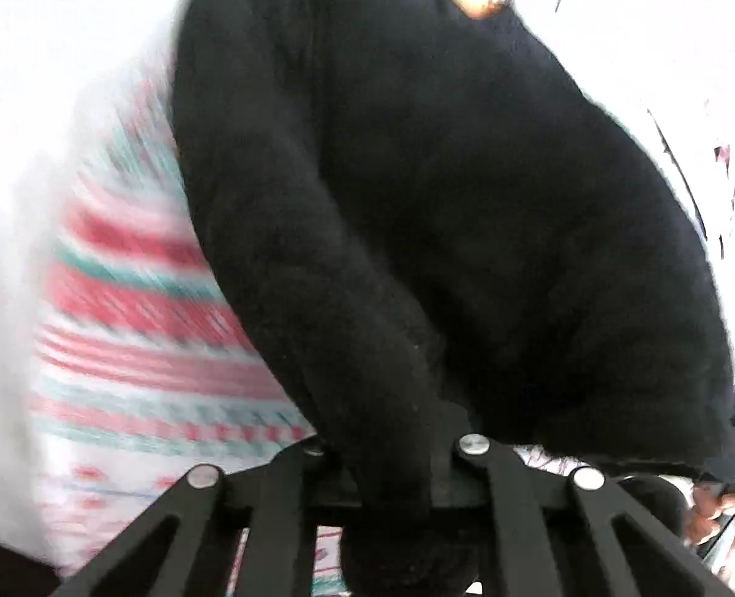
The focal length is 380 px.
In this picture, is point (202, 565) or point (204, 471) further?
point (204, 471)

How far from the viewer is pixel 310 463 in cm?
7.5

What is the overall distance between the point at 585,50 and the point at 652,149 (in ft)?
0.815

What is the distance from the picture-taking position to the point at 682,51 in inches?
15.86

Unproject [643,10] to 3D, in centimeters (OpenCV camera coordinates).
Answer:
(48.1, -52.0, 38.9)

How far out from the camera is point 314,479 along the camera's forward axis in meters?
0.075

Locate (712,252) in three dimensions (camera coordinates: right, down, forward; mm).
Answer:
(845, -110, 641)

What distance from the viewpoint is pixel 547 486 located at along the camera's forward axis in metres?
0.068

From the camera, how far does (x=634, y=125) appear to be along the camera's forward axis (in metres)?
0.549

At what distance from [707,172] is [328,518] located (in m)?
0.917

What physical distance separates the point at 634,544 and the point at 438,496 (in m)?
0.043

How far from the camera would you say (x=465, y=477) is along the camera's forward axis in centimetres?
7.4

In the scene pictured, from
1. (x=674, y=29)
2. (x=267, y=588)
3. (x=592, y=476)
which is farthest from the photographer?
(x=674, y=29)

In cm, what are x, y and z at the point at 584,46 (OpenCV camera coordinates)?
(37.8, -45.2, 48.3)

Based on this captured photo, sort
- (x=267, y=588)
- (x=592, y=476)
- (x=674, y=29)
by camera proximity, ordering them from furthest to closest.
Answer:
1. (x=674, y=29)
2. (x=592, y=476)
3. (x=267, y=588)

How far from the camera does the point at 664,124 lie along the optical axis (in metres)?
0.516

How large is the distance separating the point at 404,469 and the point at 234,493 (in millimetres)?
37

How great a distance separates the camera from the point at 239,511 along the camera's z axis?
0.066m

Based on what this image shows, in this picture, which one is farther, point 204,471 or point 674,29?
point 674,29

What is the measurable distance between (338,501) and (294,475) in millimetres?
11

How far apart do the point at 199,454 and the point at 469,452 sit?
4.14 inches

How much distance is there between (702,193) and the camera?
56.6cm
